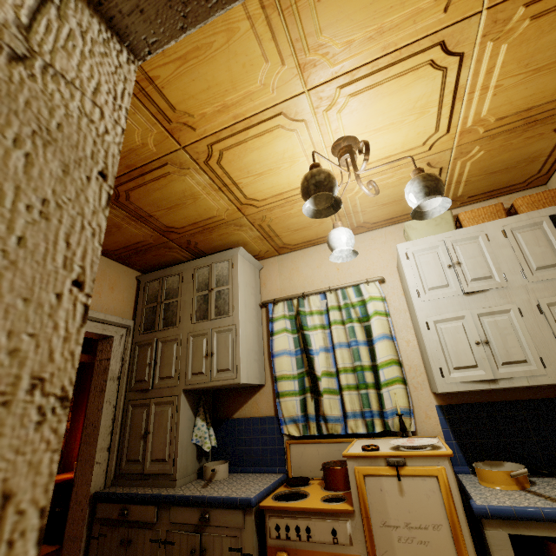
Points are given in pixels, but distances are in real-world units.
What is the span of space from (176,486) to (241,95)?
282 cm

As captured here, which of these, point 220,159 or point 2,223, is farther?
point 220,159

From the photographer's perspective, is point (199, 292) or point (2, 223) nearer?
point (2, 223)

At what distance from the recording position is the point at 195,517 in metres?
1.94

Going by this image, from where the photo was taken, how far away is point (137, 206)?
2.27 m

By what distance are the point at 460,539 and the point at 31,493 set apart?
1.98 m

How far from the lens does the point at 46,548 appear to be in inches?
23.0

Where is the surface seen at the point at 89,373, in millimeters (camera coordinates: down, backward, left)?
(1280, -3740, 2531)

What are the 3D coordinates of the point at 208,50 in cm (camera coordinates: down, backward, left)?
(-107, -131, 33)

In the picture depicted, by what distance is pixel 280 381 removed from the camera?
8.63 feet

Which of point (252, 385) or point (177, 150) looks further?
point (252, 385)

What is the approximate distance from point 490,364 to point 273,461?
190cm

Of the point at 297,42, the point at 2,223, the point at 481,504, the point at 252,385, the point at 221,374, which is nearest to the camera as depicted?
the point at 2,223

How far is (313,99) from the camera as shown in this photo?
5.13ft

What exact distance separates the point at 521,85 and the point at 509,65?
0.19m

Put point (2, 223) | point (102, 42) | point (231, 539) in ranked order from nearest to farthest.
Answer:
point (2, 223) < point (102, 42) < point (231, 539)

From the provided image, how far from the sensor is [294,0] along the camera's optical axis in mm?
1169

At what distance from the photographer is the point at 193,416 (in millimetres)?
2586

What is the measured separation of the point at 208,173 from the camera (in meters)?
2.00

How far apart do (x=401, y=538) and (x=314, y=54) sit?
2.57 metres

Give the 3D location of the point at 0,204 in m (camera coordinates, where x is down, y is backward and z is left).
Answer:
(-0.09, -0.33, 0.33)

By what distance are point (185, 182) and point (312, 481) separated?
2540mm

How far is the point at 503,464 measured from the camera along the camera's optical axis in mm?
1835
